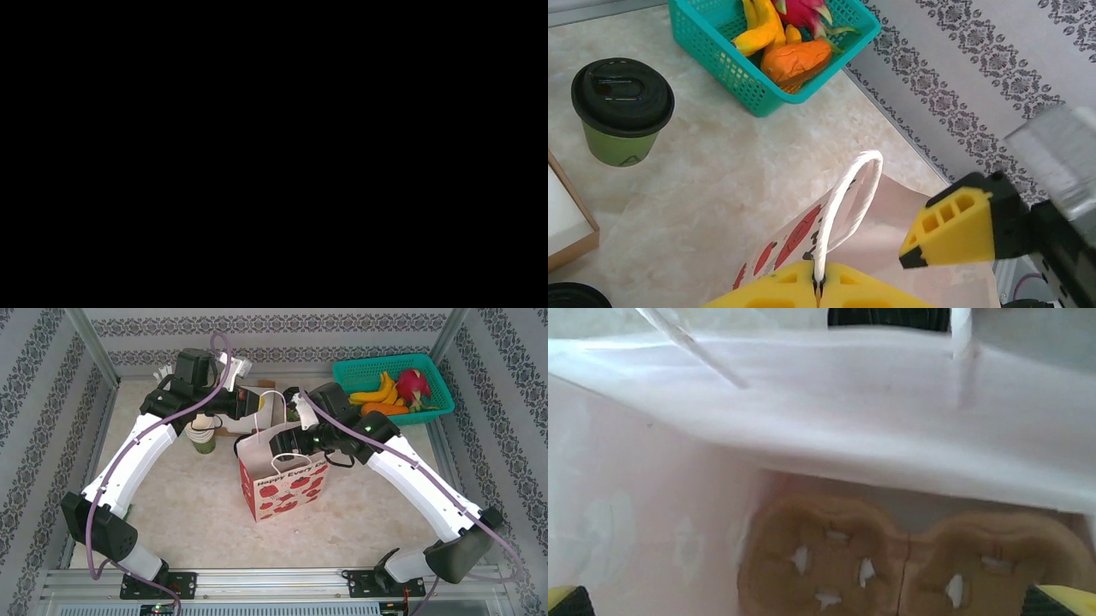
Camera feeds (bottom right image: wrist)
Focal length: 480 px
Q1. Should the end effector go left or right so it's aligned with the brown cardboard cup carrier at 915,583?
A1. From what I can see, right.

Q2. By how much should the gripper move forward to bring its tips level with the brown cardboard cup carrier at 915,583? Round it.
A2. Approximately 16 cm.

